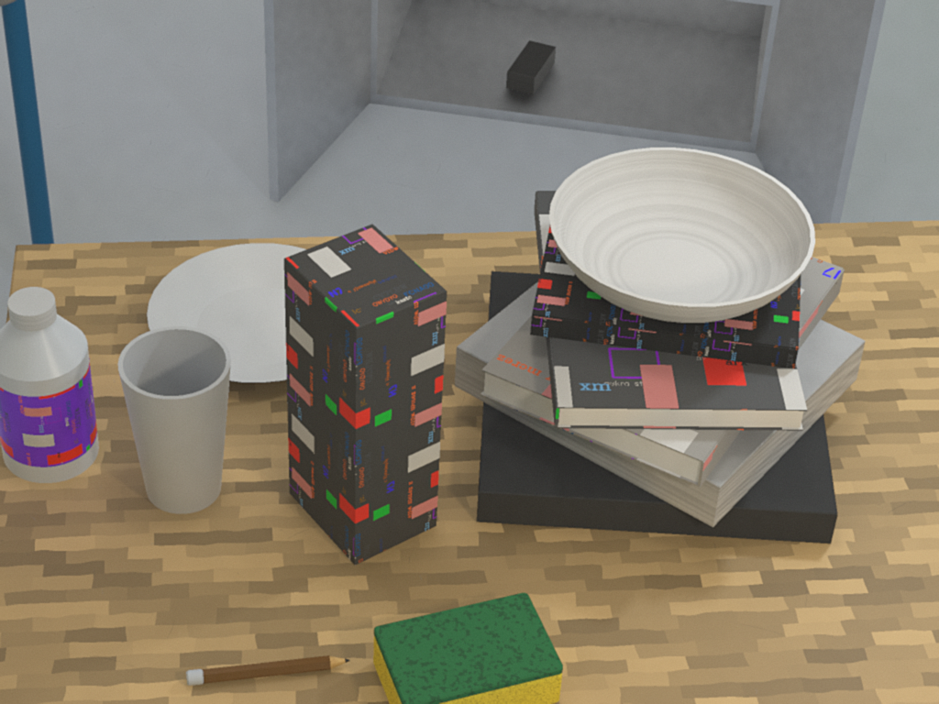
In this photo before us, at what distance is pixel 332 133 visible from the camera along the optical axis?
276.4cm

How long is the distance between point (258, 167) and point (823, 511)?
158.0 cm

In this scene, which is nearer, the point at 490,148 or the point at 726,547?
the point at 726,547

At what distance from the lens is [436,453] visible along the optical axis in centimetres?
125.5

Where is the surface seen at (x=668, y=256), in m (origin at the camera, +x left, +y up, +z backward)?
(-0.136, 0.065, -1.325)

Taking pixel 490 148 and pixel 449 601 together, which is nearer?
pixel 449 601

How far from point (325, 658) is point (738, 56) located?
77.02 inches

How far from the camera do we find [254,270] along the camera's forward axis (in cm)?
148.6

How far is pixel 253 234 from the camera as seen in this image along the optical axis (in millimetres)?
2610

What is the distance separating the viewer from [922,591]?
1274mm

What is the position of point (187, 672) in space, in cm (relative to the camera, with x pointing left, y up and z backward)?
(17.2, -19.6, -118.4)

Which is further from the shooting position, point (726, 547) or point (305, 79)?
point (305, 79)

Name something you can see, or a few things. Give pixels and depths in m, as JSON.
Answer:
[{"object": "box", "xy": [364, 390], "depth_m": 1.175}, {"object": "bowl", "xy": [681, 233], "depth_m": 1.345}]

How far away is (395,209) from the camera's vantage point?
104.97 inches

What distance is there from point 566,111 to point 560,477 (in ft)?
5.26

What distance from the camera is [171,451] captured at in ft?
4.11

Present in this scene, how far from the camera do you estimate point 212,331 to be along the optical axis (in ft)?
4.72

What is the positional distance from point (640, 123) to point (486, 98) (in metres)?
0.23
